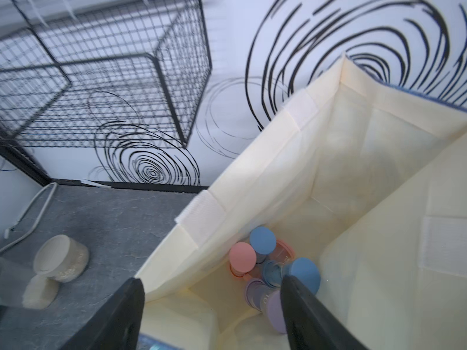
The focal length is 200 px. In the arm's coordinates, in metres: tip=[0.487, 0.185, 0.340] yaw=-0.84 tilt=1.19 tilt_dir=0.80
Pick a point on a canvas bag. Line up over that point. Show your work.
Canvas bag: at (358, 175)
Spot straight below the gripper: (246, 339)
Gap right in the image ≈ 0.203 m
Gap up in the image ≈ 0.180 m
Image right, in the arm's axes = (cos(yaw), sin(yaw)) = (cos(-0.84), sin(-0.84)) = (0.667, -0.745)
Image up, in the arm's axes = (-sin(yaw), cos(yaw)) = (0.745, 0.667)
Move = gap right × image right + gap up × image up = 0.203 × (0.667, -0.745) + 0.180 × (0.745, 0.667) = (0.270, -0.031) m
New position = tip + move = (0.487, 0.185) + (0.270, -0.031) = (0.757, 0.154) m
Distance to move = √(0.270² + (-0.031)²) = 0.272 m
Lined up before moving (within 0.02 m)? 0.272 ≥ 0.02, so no
